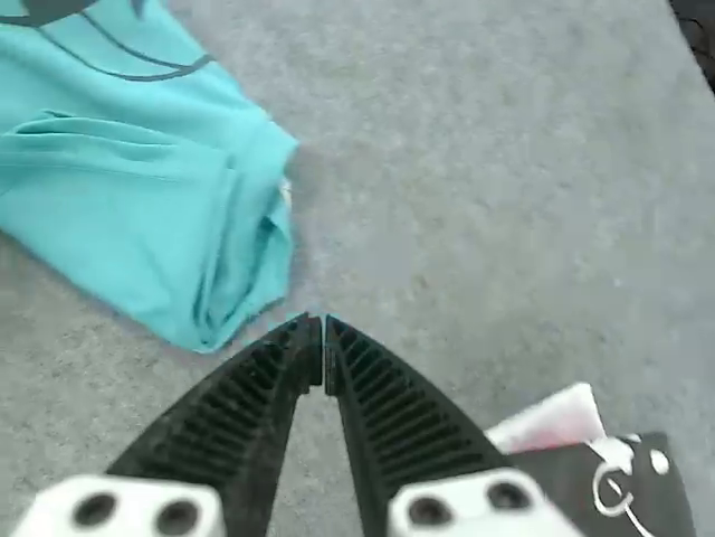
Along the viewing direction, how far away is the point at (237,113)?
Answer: 27.0 cm from the camera.
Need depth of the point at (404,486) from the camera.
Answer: Its depth is about 8.2 cm.
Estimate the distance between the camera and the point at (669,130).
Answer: It's 34.2 cm away.
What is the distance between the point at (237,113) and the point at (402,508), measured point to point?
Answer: About 23.7 cm apart.
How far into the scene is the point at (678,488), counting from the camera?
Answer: 27.7 cm from the camera.
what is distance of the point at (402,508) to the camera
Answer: 7.4 cm, roughly.
